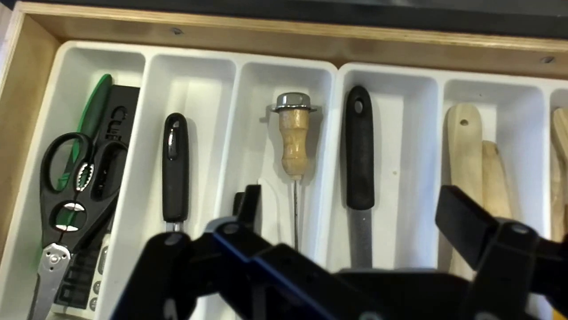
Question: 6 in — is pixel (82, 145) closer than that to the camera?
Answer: No.

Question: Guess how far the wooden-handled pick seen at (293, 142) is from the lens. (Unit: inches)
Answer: 12.1 in.

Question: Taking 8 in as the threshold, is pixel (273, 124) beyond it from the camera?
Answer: Yes.

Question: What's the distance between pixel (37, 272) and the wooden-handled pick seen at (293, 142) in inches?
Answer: 10.1 in.

